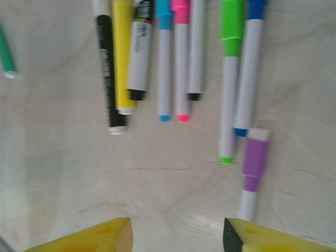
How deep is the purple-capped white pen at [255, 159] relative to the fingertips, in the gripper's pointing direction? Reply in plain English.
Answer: Approximately 6.1 centimetres.
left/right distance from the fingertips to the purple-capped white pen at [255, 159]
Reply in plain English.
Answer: Should be 5.0 centimetres to the right.
